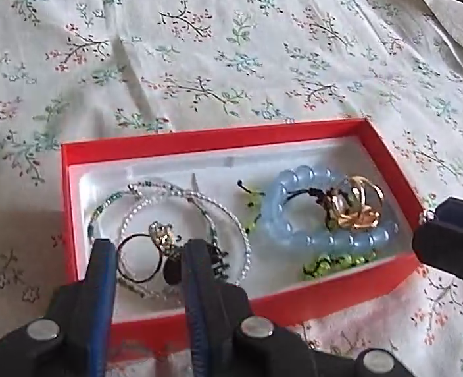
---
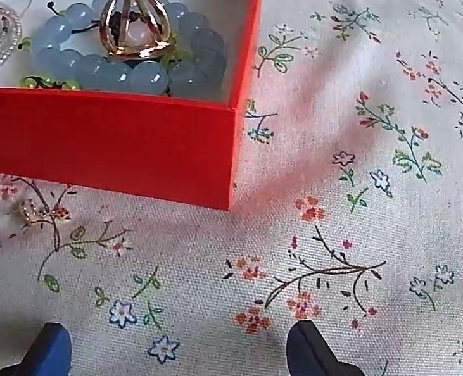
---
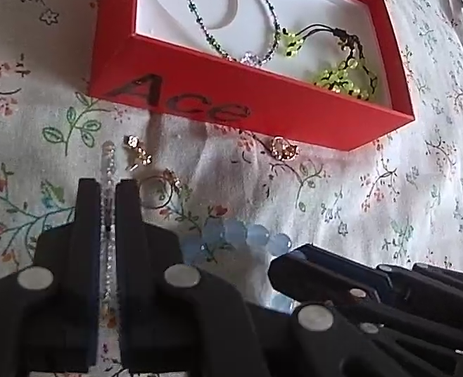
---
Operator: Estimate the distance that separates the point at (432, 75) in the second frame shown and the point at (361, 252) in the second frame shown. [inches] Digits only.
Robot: 4.8
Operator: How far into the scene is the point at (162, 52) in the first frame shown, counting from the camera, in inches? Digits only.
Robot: 13.6
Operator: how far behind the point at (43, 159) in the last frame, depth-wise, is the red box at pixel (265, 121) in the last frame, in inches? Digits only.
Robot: 2.2
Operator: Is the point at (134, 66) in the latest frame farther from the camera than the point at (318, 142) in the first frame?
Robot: No.
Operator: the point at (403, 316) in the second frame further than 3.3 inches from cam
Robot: Yes.
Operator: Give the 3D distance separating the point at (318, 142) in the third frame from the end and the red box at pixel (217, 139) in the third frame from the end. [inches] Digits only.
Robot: 2.5
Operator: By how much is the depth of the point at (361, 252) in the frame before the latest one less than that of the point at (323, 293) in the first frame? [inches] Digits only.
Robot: 1.2
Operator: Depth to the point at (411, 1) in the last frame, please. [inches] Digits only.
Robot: 17.1
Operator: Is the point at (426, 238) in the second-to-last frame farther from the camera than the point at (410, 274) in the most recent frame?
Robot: No.
